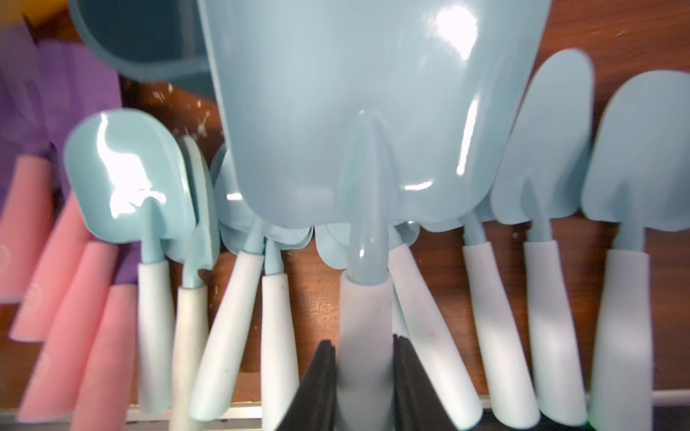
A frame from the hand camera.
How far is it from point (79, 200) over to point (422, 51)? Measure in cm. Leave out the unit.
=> 22.3
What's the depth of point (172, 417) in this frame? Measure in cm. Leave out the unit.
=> 17.0
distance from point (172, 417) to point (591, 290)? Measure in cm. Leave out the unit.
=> 30.1
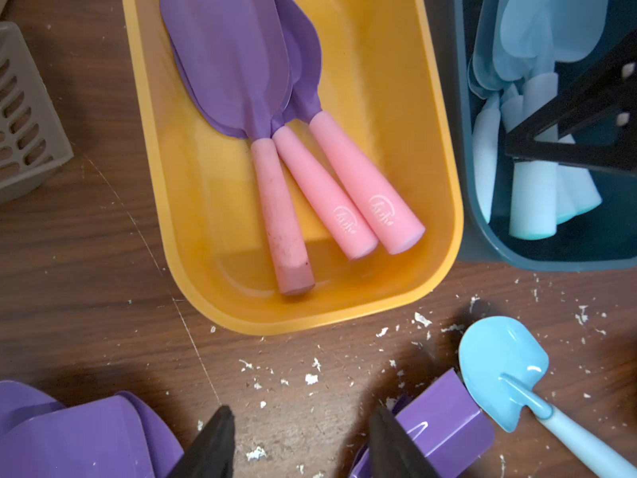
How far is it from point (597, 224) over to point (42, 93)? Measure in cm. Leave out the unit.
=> 41.5
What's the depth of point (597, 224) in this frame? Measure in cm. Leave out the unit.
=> 24.0
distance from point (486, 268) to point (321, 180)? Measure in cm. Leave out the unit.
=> 16.6
